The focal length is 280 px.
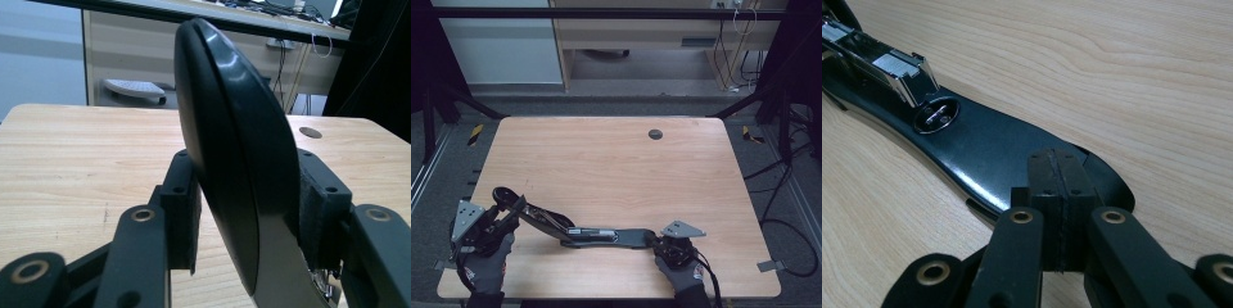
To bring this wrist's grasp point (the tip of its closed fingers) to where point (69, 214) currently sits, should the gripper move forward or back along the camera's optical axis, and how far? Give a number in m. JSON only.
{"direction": "forward", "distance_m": 0.186}

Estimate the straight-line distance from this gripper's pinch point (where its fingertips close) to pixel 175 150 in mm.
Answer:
330

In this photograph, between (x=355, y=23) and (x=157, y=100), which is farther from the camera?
(x=157, y=100)

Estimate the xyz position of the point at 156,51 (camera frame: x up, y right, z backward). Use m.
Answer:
(0.518, -0.249, -1.418)

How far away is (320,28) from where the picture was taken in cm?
141.2

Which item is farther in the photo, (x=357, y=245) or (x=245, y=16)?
(x=245, y=16)

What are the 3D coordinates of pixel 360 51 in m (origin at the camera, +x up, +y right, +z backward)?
(0.518, 0.785, -1.380)

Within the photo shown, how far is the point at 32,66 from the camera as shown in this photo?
49.68 inches

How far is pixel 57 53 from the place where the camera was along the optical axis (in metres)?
1.26

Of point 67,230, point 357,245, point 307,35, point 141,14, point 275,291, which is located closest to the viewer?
point 357,245

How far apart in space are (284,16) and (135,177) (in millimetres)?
1424

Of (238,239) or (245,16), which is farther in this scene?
(245,16)

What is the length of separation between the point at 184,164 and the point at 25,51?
56.73 inches

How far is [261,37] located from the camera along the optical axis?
58.15 inches

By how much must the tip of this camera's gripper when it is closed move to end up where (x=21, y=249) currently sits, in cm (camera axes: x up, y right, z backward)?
(-8.0, -18.0, -14.3)

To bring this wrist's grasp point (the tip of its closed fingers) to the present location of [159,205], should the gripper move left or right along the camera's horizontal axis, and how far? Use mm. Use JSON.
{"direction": "left", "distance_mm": 26}

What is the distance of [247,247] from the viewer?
3.02 inches

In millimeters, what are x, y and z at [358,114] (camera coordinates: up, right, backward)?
(209, 819, -1456)

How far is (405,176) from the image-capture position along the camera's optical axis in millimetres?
488

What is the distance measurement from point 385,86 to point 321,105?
0.47 metres

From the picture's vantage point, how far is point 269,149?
67 mm

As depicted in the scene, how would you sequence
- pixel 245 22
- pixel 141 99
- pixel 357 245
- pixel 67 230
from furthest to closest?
pixel 141 99 → pixel 245 22 → pixel 67 230 → pixel 357 245

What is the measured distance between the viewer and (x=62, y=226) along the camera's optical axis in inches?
11.21

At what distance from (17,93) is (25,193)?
124.2 centimetres

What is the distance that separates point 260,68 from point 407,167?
1.18m

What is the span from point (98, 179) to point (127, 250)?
319 mm

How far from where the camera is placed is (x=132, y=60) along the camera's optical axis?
141.1 centimetres
